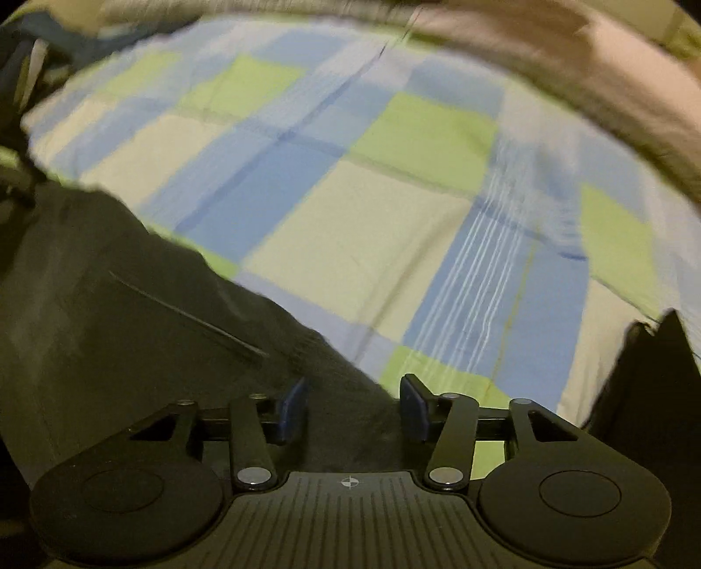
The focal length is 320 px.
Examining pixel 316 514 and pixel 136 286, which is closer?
pixel 316 514

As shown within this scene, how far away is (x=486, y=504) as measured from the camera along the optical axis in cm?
4.7

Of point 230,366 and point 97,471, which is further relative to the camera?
point 230,366

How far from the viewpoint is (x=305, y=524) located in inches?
1.82

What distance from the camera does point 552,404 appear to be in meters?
0.192

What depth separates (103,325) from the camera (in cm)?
17.3

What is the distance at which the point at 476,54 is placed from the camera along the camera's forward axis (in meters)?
0.423

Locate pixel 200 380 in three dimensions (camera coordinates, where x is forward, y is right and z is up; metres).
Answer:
(0.165, -0.079, -0.042)

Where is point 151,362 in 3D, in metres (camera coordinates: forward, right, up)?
(0.167, -0.113, -0.035)

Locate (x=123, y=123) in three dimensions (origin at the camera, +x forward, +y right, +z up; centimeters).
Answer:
(34.5, -32.4, 26.7)

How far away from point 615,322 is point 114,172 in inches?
22.02

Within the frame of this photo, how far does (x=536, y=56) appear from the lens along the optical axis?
1.223 feet

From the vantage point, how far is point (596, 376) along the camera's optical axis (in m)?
0.199

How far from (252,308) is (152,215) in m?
0.178

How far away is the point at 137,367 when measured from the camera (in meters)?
0.166

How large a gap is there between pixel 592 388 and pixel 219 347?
0.892 feet

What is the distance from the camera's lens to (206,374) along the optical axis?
0.548 ft

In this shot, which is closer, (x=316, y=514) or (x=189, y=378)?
(x=316, y=514)

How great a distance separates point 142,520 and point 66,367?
199mm

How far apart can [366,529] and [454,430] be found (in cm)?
3.6

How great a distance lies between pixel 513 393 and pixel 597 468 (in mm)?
169
